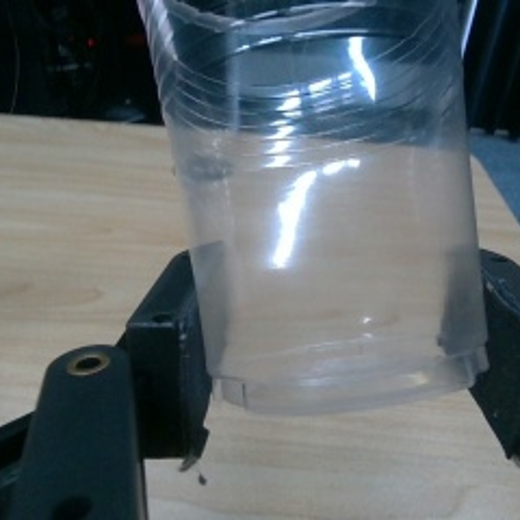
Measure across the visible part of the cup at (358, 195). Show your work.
Physical size: about 4.6 cm
Endpoints: (187, 210), (472, 186)
Size in the image = sqrt((472 - 187)^2 + (210 - 186)^2) = 286 px
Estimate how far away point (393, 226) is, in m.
0.071
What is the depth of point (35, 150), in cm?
40.9
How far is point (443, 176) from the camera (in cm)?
7.2
